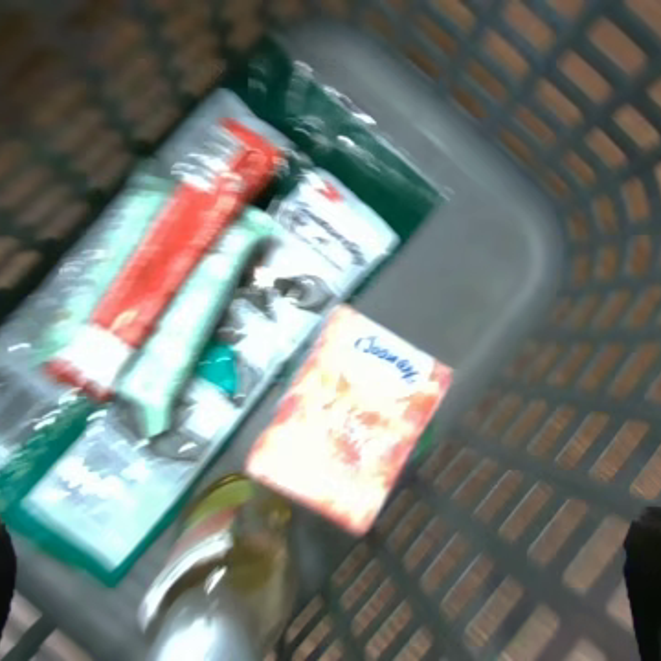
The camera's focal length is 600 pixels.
If the robot picked up the basket at <649, 276>, it would carry it to the red packet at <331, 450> by moving it to the left in the frame.
In this shot, the vertical image direction of the basket at <649, 276> with respect to the red packet is up.
